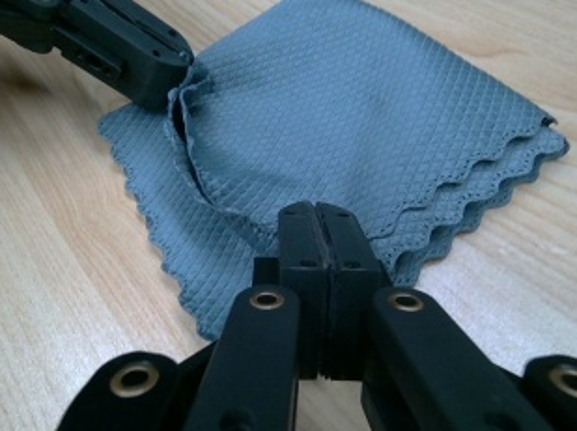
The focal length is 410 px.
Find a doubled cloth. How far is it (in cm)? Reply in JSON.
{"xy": [331, 111], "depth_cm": 14.3}
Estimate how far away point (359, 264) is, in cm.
7.4
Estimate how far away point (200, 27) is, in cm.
19.8
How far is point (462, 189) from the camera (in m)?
0.11
